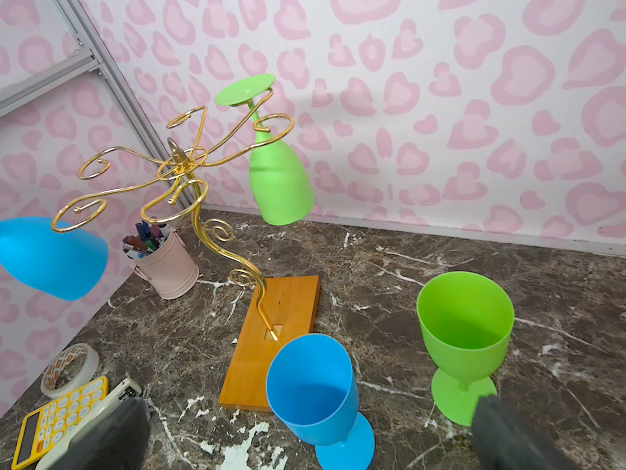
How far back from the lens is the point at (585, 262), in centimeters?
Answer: Looks like 50.4 centimeters.
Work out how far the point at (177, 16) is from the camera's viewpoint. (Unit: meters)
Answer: 0.593 meters.
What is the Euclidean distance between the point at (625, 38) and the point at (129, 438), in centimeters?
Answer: Close to 54.6 centimeters.
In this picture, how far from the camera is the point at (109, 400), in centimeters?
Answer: Depth: 52.2 centimeters.
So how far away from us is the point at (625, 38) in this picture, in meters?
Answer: I'd say 0.372 meters.
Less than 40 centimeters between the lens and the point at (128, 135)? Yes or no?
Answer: no
